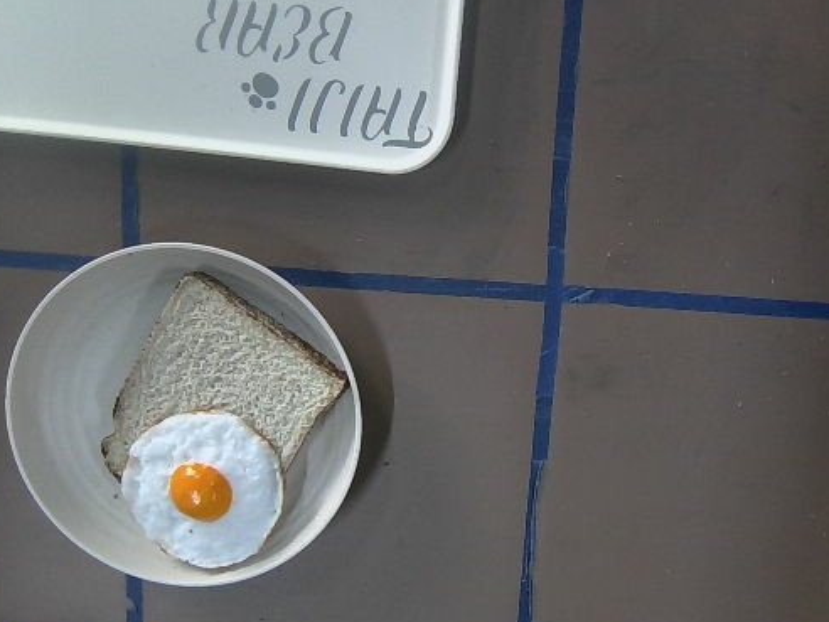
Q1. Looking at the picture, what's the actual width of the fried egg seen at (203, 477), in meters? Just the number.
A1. 0.091

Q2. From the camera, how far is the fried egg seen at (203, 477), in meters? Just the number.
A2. 0.442

